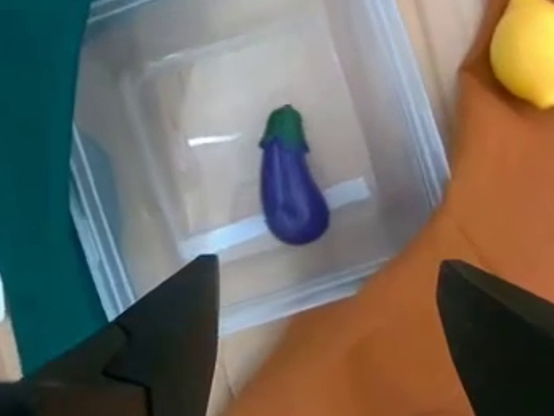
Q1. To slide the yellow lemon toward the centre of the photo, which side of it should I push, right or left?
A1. Right

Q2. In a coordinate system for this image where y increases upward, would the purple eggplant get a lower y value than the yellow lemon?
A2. Yes

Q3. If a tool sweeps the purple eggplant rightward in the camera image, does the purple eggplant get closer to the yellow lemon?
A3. Yes

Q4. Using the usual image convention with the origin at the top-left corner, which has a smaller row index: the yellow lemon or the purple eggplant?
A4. The yellow lemon

